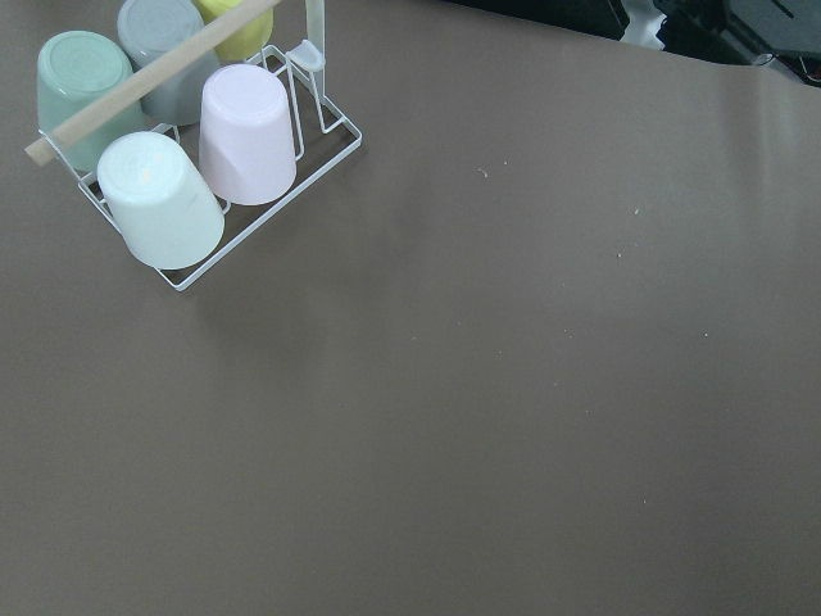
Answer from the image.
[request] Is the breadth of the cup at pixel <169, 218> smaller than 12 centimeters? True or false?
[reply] true
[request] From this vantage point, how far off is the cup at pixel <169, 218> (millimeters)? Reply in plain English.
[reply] The camera is separated from the cup at pixel <169, 218> by 407 millimeters.
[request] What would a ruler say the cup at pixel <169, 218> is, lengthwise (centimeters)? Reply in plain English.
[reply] The true length of the cup at pixel <169, 218>, not its pixel size, is 10 centimeters.
